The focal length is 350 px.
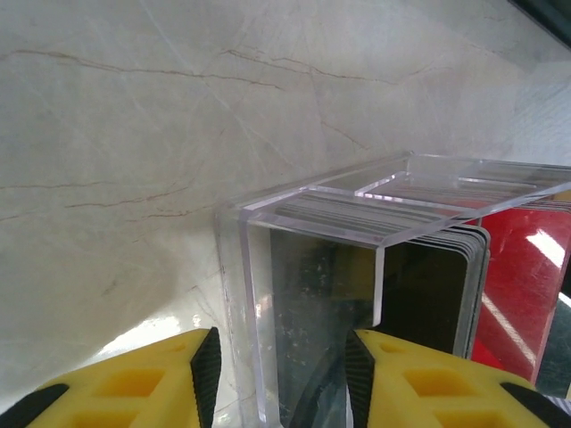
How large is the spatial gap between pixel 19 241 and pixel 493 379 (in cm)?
10.0

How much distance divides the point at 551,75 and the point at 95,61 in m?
0.269

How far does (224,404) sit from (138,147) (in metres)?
0.096

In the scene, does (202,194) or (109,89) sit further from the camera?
(202,194)

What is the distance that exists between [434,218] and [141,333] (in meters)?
0.087

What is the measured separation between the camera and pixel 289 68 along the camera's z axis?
0.346ft

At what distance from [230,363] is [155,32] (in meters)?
0.104

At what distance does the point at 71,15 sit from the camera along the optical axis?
71 millimetres

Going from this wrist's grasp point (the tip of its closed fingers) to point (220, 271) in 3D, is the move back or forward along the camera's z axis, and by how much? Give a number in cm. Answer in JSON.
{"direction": "forward", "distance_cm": 1.7}

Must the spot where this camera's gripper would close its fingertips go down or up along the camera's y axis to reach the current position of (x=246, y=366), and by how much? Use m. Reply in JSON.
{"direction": "down", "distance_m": 0.021}

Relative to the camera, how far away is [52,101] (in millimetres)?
73

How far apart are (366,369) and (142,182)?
0.226ft

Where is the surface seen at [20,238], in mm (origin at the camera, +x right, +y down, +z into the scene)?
(-57, 5, 76)

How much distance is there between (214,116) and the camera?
0.096 meters

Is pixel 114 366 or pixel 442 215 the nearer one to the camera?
pixel 114 366

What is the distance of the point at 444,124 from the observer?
164 mm

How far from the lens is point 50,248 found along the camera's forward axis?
8.0 cm

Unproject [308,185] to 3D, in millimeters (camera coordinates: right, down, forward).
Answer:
(10, -10, 123)

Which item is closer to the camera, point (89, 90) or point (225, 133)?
point (89, 90)

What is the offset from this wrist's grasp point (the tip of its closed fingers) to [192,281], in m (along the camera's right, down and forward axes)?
(-0.027, -0.015, 0.012)

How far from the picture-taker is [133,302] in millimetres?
96

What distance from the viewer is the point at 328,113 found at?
12.0 cm

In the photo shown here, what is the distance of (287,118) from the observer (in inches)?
4.33

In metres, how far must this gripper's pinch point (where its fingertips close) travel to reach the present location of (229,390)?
0.048

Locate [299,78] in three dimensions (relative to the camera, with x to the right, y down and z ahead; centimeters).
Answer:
(0.6, -4.2, 10.9)
